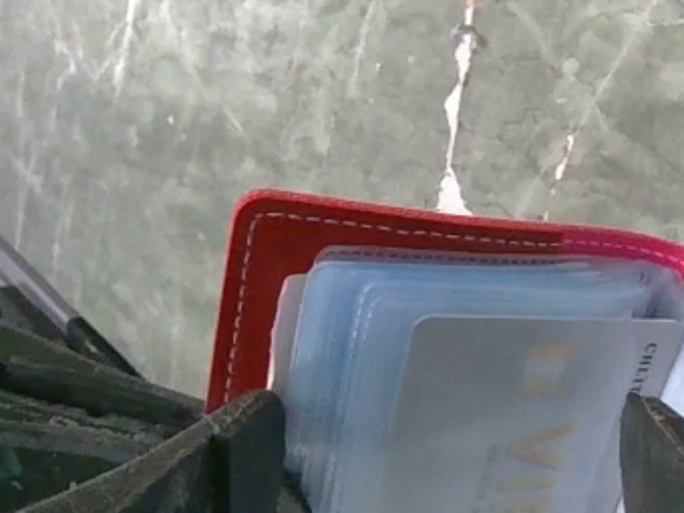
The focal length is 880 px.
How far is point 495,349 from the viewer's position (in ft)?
0.48

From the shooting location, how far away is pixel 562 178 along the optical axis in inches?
7.41

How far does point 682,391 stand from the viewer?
6.41 inches

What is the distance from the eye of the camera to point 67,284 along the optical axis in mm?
455

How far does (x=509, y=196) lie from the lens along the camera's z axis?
0.661 feet

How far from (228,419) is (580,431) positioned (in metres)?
0.07

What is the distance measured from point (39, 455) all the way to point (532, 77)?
12.4 cm

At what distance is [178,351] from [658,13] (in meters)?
0.25

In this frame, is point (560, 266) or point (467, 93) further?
point (467, 93)

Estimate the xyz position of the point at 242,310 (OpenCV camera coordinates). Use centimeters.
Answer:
(-1.6, 0.9, 14.6)

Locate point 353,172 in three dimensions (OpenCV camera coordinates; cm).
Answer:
(0.4, -2.4, 25.0)

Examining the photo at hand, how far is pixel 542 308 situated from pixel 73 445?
3.23 inches

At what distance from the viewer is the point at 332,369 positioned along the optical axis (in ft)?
0.47

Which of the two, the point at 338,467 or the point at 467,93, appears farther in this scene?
the point at 467,93

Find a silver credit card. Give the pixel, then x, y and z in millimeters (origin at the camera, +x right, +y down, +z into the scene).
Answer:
(501, 473), at (30, 41, 159)

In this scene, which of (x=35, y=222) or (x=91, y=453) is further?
(x=35, y=222)

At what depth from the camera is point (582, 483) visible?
16.8 centimetres

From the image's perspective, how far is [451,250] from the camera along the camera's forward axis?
0.15 meters
